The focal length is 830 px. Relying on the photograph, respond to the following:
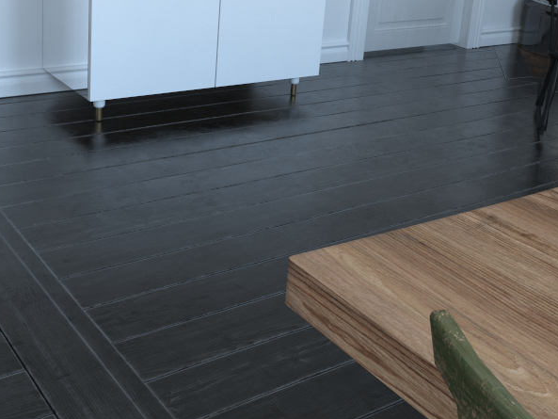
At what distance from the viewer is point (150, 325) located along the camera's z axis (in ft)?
7.14

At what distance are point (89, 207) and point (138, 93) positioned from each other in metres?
0.89

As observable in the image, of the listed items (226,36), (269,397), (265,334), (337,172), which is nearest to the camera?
(269,397)

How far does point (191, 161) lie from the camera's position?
3215 millimetres

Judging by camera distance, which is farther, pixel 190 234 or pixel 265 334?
pixel 190 234

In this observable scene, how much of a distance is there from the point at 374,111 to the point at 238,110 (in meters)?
0.67

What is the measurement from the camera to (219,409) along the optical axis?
1.90 m

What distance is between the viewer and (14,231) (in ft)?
8.45

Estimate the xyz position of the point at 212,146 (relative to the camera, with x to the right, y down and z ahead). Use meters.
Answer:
(-0.27, -0.26, 3.38)

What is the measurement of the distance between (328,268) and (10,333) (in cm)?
133

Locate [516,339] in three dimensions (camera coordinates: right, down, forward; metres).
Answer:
(0.25, 0.13, 0.89)

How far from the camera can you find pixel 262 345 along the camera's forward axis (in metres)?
2.13

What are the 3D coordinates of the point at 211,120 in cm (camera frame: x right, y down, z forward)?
(-30, -39, 367)

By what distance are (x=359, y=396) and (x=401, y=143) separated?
1.80m

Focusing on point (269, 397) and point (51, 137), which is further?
point (51, 137)

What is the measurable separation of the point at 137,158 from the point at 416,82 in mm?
1942

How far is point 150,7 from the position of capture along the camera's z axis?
3385 millimetres

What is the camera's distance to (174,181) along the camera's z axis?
3.02 m

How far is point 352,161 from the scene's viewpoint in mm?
3348

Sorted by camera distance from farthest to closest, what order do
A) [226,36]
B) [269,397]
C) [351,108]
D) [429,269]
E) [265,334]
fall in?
1. [351,108]
2. [226,36]
3. [265,334]
4. [269,397]
5. [429,269]

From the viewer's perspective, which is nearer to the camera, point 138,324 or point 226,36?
point 138,324

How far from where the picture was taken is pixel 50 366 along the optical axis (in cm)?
199

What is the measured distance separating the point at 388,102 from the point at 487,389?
3.60 m
